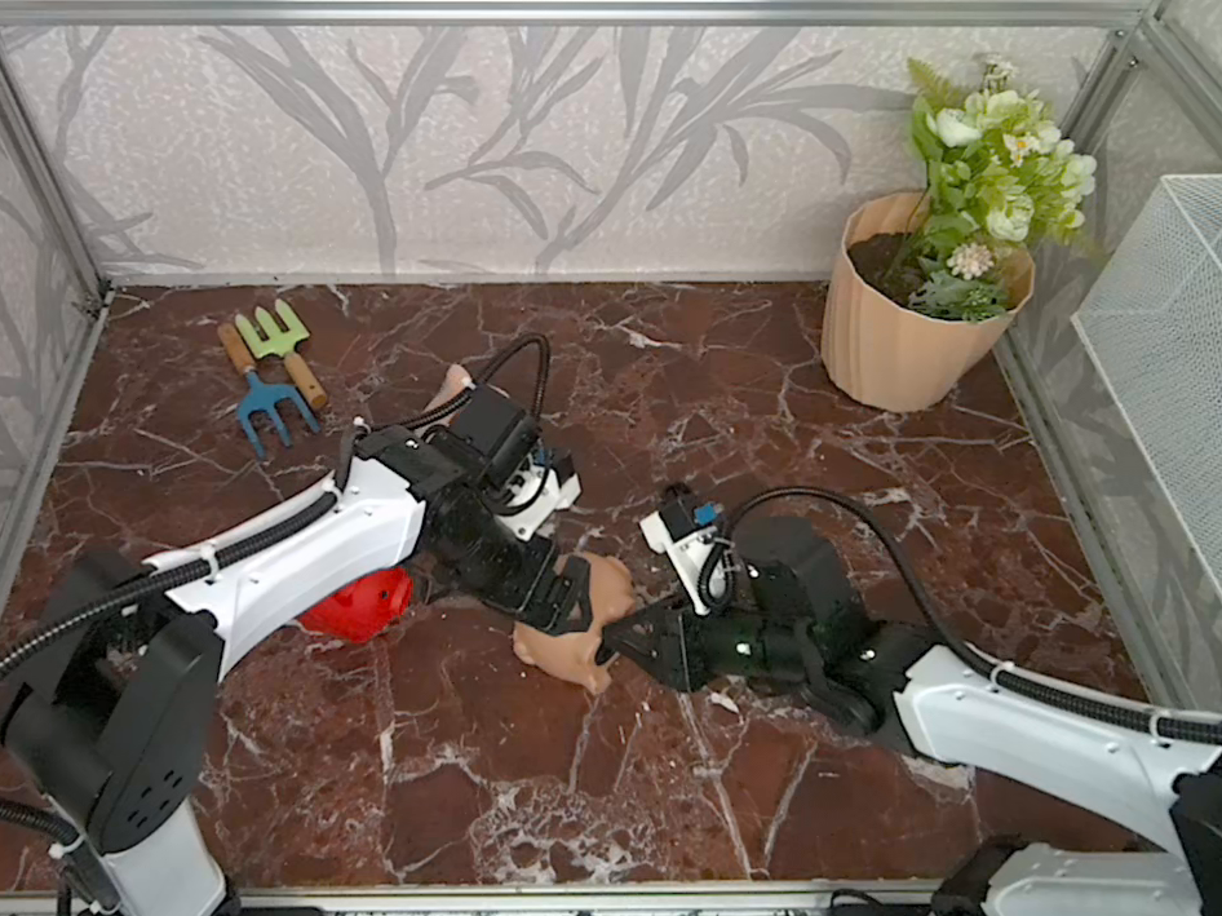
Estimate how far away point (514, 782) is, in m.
0.84
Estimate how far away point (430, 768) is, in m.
0.85
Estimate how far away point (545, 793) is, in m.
0.83
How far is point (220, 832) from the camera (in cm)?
81.6
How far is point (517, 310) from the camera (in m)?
1.20
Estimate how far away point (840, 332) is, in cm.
104.8
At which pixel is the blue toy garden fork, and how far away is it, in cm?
(257, 397), 110.0 cm
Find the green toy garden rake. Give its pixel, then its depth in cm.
(284, 341), 115.9 cm
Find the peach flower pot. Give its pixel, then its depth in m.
(882, 349), 1.004 m
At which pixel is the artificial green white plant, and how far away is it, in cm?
(1004, 180), 88.9 cm
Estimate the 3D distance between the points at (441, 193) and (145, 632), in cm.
77.0
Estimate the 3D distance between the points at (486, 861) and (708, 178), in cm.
78.3
